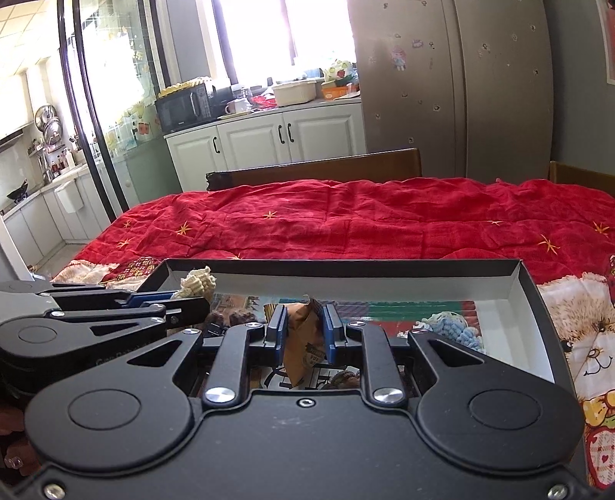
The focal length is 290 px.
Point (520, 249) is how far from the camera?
234 millimetres
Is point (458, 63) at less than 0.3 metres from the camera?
No
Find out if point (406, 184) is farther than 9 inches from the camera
Yes
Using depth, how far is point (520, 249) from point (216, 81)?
1987 millimetres
